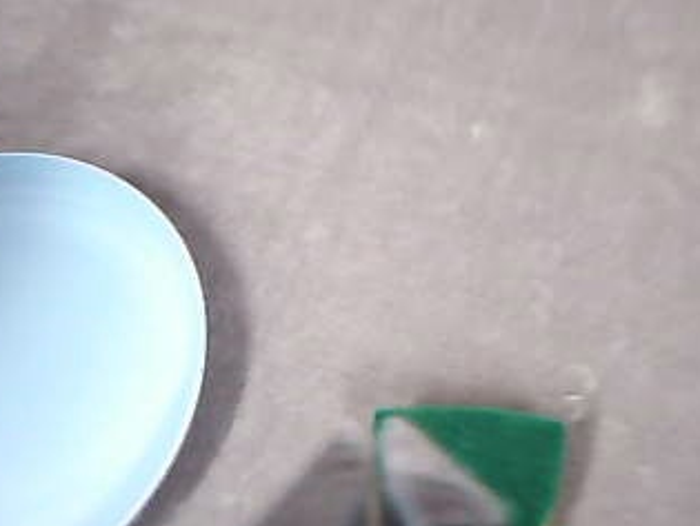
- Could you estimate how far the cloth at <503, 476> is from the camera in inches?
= 13.5
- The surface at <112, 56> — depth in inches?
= 19.4
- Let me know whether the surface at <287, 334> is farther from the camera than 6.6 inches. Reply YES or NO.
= YES.
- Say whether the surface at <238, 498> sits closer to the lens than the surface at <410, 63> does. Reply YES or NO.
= YES.
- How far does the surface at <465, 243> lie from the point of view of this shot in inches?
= 16.5
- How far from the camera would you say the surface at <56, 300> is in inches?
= 16.9
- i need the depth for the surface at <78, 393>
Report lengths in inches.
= 16.1
